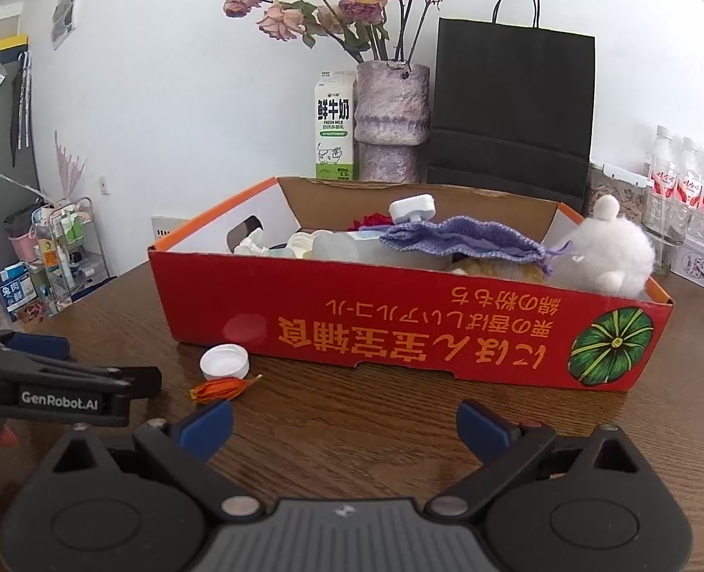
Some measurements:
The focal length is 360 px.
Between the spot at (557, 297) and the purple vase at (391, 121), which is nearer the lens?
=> The spot at (557, 297).
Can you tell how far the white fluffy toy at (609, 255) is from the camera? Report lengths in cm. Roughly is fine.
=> About 14 cm.
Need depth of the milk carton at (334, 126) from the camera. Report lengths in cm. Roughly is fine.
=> About 61 cm.
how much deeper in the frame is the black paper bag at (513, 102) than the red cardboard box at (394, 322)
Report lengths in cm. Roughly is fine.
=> About 26 cm.
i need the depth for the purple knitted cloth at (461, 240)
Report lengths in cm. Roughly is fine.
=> About 18 cm.
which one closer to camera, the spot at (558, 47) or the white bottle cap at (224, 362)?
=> The white bottle cap at (224, 362).
